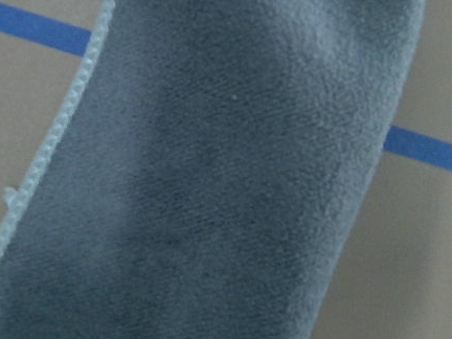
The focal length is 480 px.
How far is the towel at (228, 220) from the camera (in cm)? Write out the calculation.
Physical size ≈ 10.7 cm
Edges: (45, 139), (334, 267)
Apparent size = √((334 - 45)² + (267 - 139)²) = 316 px
Depth = focal length · physical size / apparent size = 480 · 10.7 / 316 = 16.3 cm
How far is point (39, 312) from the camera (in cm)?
16.2
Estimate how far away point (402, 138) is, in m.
0.179
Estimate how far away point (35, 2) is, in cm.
17.0
